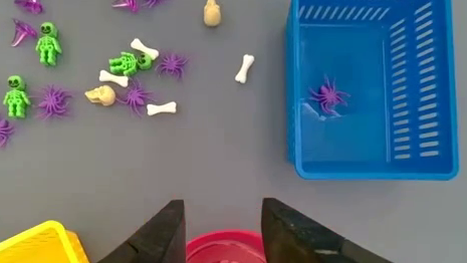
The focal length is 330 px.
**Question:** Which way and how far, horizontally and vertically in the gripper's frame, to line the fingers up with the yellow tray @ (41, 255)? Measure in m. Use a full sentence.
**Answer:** It's 0.133 meters to the left and 0.110 meters down in the gripper's frame.

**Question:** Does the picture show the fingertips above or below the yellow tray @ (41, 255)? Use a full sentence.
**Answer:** The fingertips appear above the yellow tray @ (41, 255) in the picture.

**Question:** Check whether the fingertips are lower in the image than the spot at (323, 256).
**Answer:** No.

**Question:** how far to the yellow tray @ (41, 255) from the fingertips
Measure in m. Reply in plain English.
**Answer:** Straight-line range from the fingertips to the yellow tray @ (41, 255): 0.215 meters.

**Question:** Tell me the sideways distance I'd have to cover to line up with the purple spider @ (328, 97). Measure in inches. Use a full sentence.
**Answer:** The off-center distance of the purple spider @ (328, 97) from the gripper centerline is 4.2 inches to the right.

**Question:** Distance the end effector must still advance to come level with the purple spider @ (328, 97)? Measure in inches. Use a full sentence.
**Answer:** The gripper's remaining advance to be level with the purple spider @ (328, 97) is 7.2 inches.

